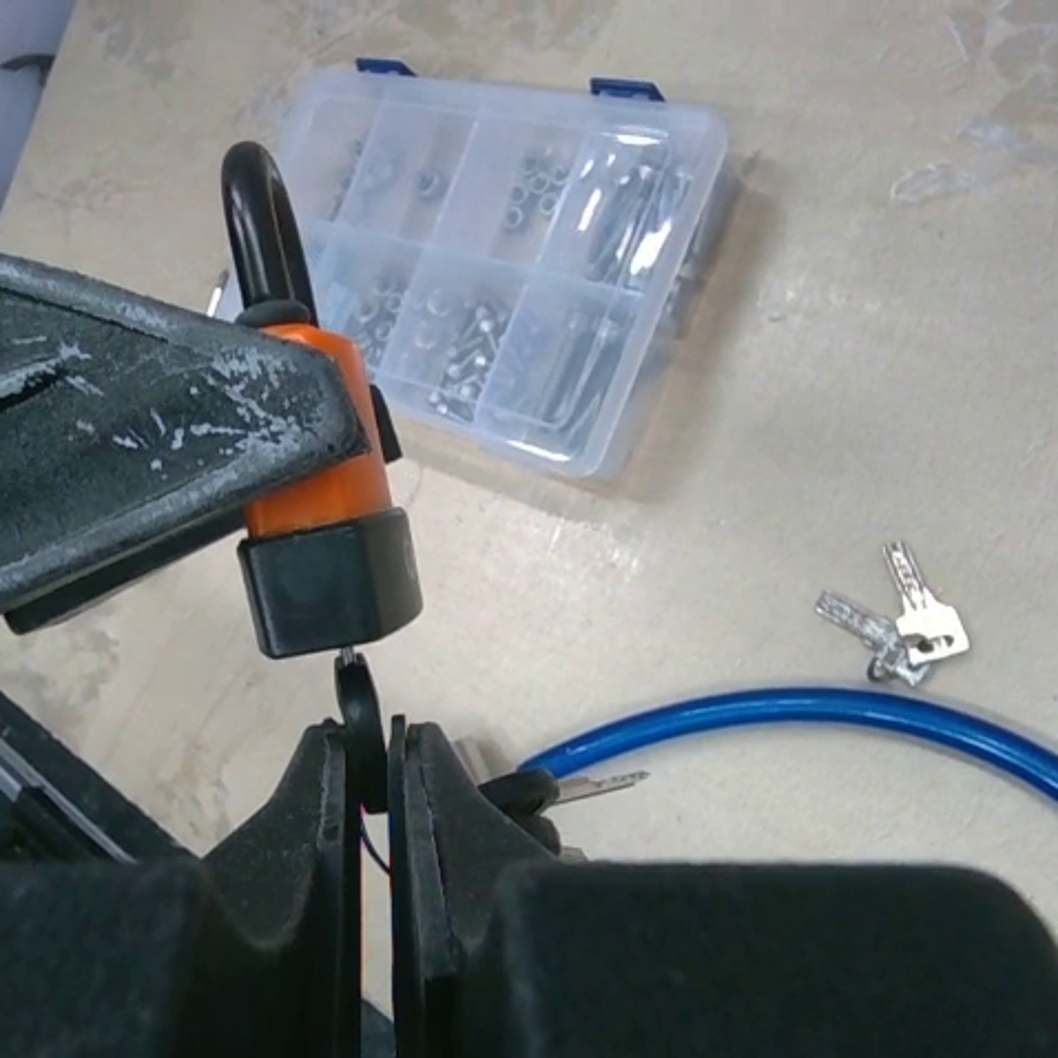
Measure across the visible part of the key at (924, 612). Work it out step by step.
Actual size ≈ 3.9 cm
Opposite edges: (896, 542), (942, 657)
Apparent size = sqrt((942 - 896)^2 + (657 - 542)^2) = 124 px
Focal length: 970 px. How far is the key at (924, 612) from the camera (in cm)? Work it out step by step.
Depth = focal length * actual size / apparent size = 970 * 3.9 / 124 = 30.5 cm
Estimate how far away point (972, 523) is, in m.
0.31
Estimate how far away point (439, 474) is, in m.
0.42
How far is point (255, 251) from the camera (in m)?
0.13
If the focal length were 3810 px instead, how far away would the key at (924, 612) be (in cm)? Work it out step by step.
Depth = focal length * actual size / apparent size = 3810 * 3.9 / 124 = 119.8 cm
